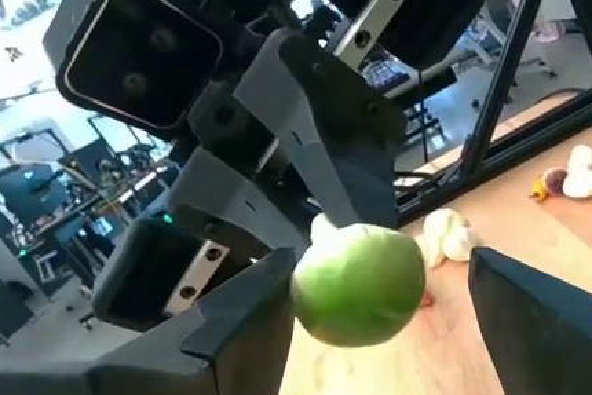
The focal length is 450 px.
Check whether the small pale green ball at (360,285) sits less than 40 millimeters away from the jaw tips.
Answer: Yes
